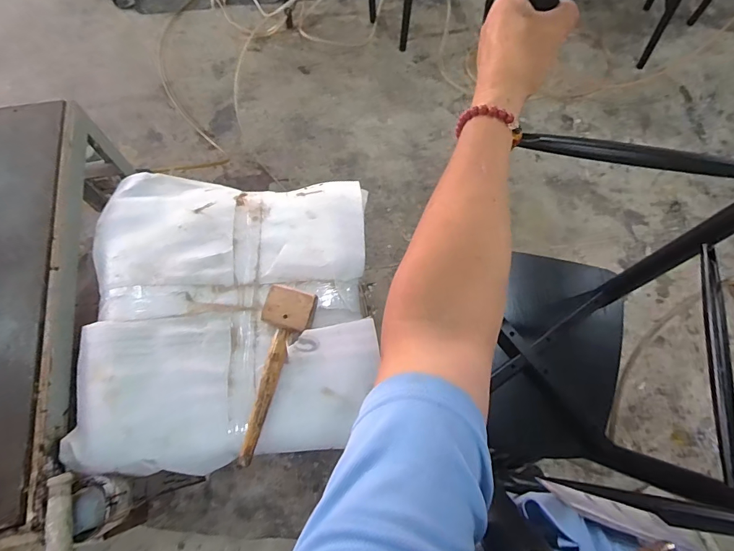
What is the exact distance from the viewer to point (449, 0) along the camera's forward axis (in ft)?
6.179

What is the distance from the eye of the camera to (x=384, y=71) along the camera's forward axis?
189.7 centimetres

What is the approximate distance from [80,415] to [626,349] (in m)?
1.583

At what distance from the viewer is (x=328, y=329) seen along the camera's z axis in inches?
23.90

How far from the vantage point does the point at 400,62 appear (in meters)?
1.890

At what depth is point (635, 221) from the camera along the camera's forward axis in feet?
5.151

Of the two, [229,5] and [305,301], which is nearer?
[305,301]

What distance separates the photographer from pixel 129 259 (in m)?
0.753

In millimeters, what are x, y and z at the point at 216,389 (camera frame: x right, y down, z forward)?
(-239, 181, 655)

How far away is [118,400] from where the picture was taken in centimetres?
62.9

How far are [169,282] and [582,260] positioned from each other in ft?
4.619

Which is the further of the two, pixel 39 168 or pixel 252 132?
pixel 252 132

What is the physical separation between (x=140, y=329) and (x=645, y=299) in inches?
62.34

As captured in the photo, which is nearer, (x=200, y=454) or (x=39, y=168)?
(x=200, y=454)

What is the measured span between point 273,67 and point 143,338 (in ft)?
5.142

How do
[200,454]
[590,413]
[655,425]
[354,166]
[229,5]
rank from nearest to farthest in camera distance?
1. [200,454]
2. [590,413]
3. [655,425]
4. [354,166]
5. [229,5]

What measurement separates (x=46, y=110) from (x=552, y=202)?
1554mm

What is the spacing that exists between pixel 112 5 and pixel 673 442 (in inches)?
119.40

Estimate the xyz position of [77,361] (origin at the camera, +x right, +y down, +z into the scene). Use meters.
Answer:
(-0.492, 0.147, 0.700)

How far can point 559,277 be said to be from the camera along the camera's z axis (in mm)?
922

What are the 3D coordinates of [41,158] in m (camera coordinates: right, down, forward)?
(-0.627, -0.224, 0.792)

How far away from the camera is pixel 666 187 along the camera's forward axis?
64.37 inches

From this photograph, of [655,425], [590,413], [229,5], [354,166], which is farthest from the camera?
[229,5]
